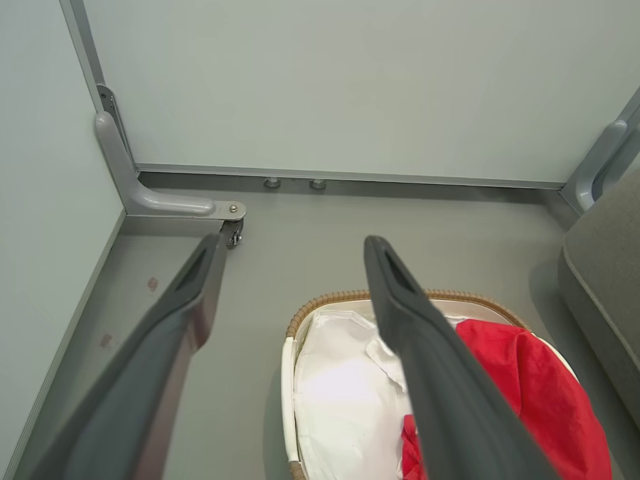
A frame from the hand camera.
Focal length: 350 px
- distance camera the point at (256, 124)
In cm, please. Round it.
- 62 cm
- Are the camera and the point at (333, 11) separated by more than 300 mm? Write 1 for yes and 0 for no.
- 1
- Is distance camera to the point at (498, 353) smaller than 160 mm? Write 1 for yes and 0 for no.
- 0
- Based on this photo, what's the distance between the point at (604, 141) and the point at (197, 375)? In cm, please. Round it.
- 87 cm
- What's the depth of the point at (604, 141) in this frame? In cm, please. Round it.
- 72 cm
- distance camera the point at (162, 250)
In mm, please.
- 622 mm
